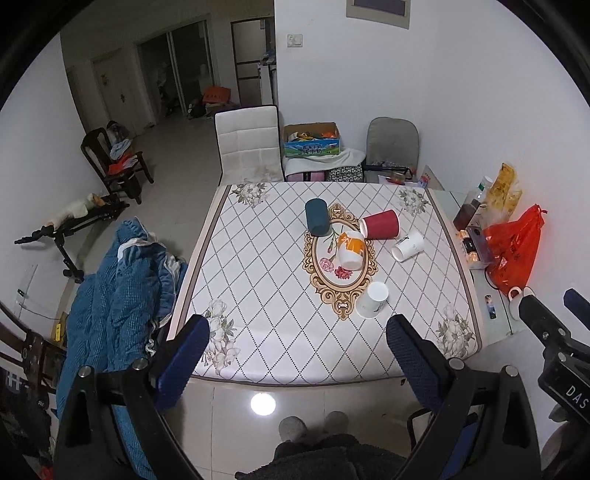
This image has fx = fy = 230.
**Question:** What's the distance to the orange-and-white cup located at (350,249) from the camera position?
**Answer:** around 23.0 inches

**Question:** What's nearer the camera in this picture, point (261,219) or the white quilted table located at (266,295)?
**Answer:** the white quilted table located at (266,295)

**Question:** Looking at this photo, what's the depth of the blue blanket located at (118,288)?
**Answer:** around 31.4 inches

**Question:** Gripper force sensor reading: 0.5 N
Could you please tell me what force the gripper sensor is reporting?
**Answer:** 0.5 N

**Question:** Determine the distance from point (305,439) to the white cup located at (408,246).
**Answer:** around 38.6 inches

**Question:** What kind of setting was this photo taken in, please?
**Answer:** Inside a home, by a table

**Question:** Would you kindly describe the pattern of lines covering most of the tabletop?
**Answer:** The lines form a diamond-shaped lattice on a white background.

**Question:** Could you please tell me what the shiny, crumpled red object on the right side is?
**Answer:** It appears to be a red plastic bag.

